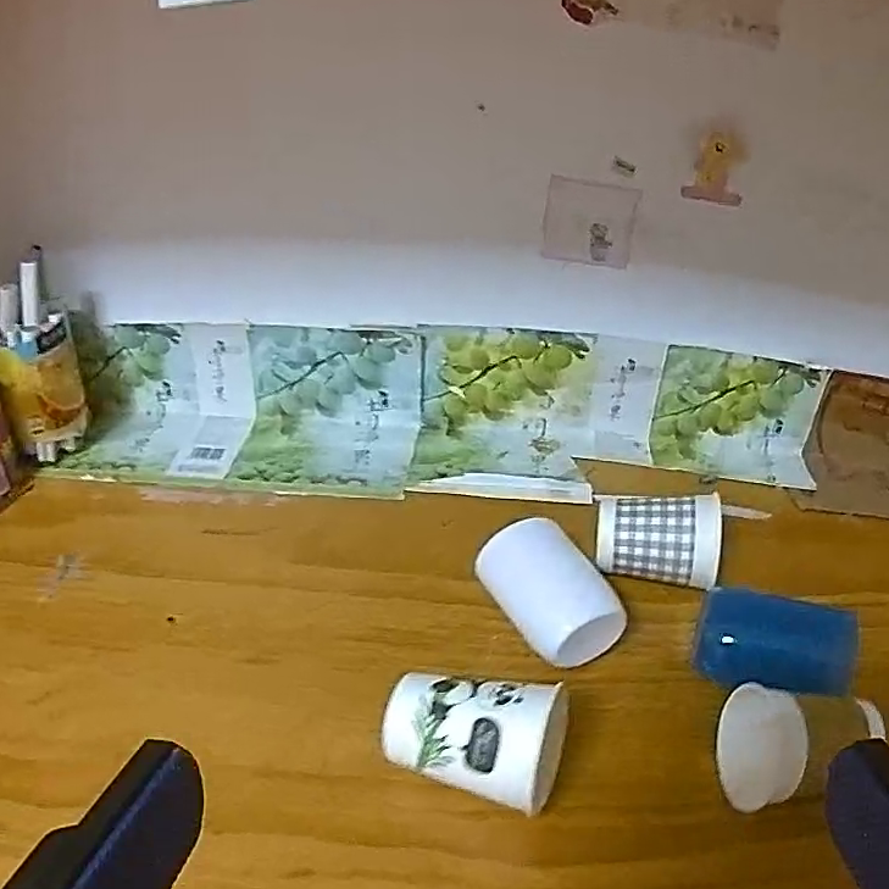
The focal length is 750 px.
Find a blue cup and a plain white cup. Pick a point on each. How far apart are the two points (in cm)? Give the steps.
Blue cup: pixel (751, 638), depth: about 43.5 cm
Plain white cup: pixel (549, 588), depth: about 45.7 cm
Offset across the image: about 12.6 cm
Depth offset = 45.7 - 43.5 = 2.2 cm
Distance = sqrt(offset across the image^2 + depth offset^2) = sqrt(12.6^2 + 2.2^2) = 12.8 cm
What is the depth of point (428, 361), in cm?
63.2
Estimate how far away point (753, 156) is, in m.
0.508
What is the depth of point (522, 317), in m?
0.606
